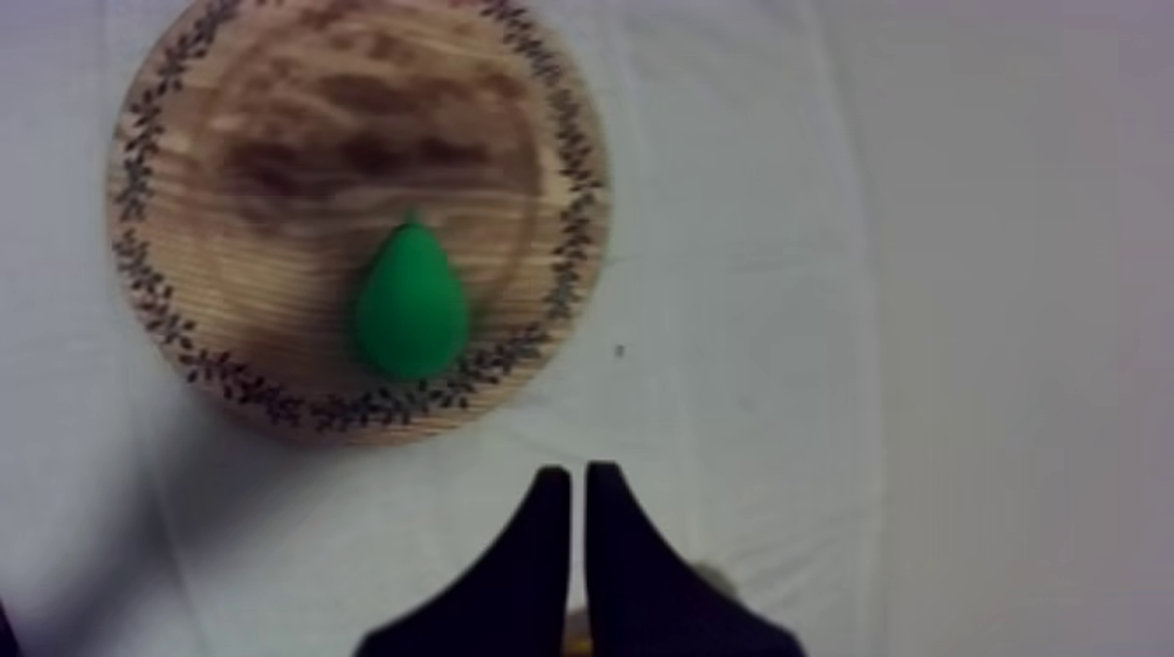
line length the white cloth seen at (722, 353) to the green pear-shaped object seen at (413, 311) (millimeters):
227
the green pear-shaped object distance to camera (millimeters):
325
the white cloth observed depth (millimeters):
467
